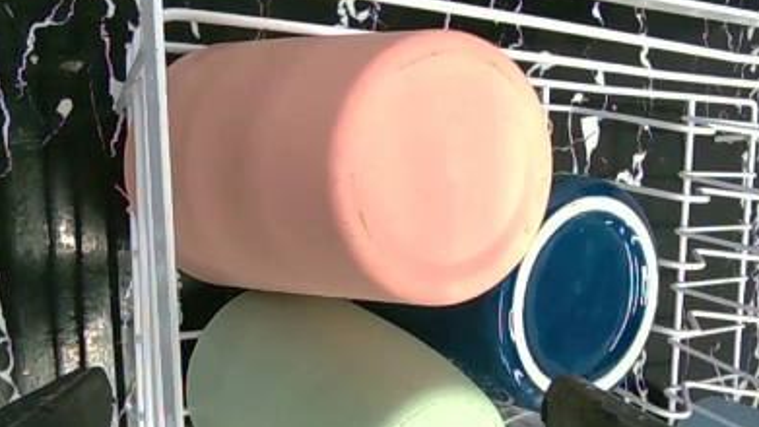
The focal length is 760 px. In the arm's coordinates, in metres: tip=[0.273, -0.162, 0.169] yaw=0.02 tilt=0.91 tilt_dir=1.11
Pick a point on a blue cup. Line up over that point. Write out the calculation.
Blue cup: pixel (573, 311)
Going straight down, the gripper lands at: (118, 305)
Error right in the image ~ 0.125 m
Error up in the image ~ 0.003 m
Image right, in the arm's axes = (cos(yaw), sin(yaw)) = (cos(0.02), sin(0.02)) = (1.000, 0.020)
Image up, in the arm's axes = (-sin(yaw), cos(yaw)) = (-0.020, 1.000)
Move = error right * image right + error up * image up = 0.125 * (1.000, 0.020) + 0.003 * (-0.020, 1.000) = (0.125, 0.005) m
Goal = tip + move = (0.273, -0.162) + (0.125, 0.005) = (0.398, -0.157) m
Distance to move = sqrt(0.125**2 + 0.005**2) = 0.125 m
Lined up already (within 0.02 m)? 0.125 >= 0.02, so no
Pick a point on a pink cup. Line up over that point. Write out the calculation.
Pink cup: pixel (373, 165)
Going straight down, the gripper lands at: (118, 305)
Error right in the image ~ 0.013 m
Error up in the image ~ 0.044 m
Image right, in the arm's axes = (cos(yaw), sin(yaw)) = (cos(0.02), sin(0.02)) = (1.000, 0.020)
Image up, in the arm's axes = (-sin(yaw), cos(yaw)) = (-0.020, 1.000)
Move = error right * image right + error up * image up = 0.013 * (1.000, 0.020) + 0.044 * (-0.020, 1.000) = (0.012, 0.044) m
Goal = tip + move = (0.273, -0.162) + (0.012, 0.044) = (0.285, -0.118) m
Distance to move = sqrt(0.012**2 + 0.044**2) = 0.046 m
Lined up already (within 0.02 m)? 0.046 >= 0.02, so no
